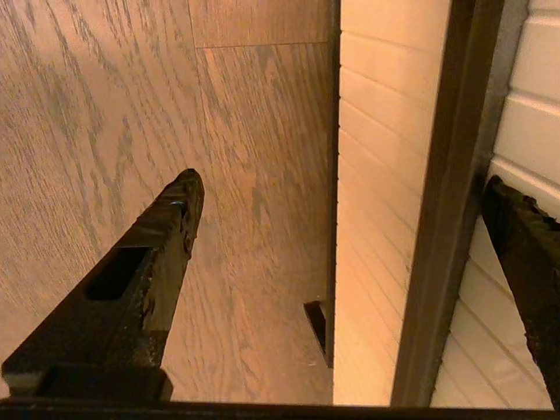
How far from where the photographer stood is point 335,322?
364mm

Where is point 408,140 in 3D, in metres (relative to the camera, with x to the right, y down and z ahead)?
(0.058, -0.031, 0.166)

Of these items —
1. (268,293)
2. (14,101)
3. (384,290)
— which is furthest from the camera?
(268,293)

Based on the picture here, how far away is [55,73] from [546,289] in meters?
0.361

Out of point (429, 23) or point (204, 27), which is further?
point (204, 27)

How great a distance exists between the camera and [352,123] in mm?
233

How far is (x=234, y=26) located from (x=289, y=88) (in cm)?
7.3

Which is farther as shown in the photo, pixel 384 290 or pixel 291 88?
pixel 291 88

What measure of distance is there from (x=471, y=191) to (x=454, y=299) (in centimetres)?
5.0

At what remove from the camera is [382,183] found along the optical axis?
0.204 m

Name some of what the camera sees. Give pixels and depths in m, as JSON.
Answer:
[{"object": "dark strip", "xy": [441, 192], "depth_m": 0.129}, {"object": "wooden floor", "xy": [80, 117], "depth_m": 0.335}]

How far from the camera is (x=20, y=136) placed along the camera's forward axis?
33.1cm

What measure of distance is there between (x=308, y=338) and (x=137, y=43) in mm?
412

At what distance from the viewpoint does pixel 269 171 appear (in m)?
0.400

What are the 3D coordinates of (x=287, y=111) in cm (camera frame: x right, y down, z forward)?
(0.8, -9.8, 37.7)

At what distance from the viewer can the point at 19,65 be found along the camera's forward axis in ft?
1.010

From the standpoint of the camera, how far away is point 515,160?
0.105 meters

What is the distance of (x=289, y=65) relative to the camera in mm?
359
